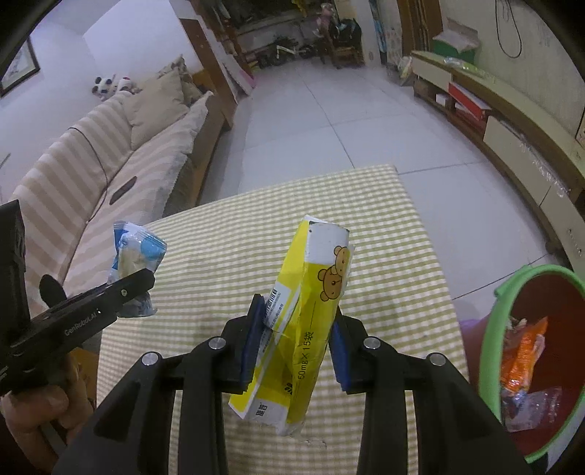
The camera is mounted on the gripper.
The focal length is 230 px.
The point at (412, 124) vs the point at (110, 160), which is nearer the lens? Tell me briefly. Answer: It's the point at (110, 160).
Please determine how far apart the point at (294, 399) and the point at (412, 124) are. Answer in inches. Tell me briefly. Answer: The distance is about 59.4 in.
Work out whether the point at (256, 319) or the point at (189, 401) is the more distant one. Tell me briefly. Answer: I think the point at (256, 319).
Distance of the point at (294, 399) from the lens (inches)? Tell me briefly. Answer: The depth is 3.6 in.
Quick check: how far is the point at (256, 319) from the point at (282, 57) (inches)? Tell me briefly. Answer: Straight line: 172.9 in.
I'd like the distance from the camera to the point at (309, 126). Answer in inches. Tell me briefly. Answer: Estimated at 52.4 in.
